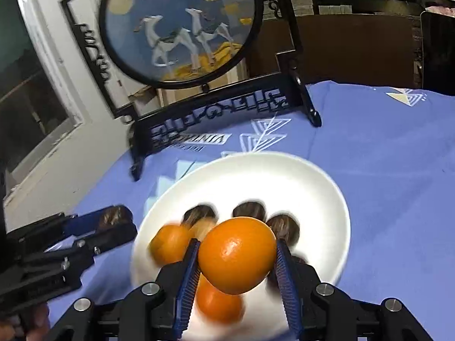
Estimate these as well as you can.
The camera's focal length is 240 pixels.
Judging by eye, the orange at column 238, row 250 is 103 mm from the camera.
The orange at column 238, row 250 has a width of 39 mm.
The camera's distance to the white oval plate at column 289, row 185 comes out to 304 mm.
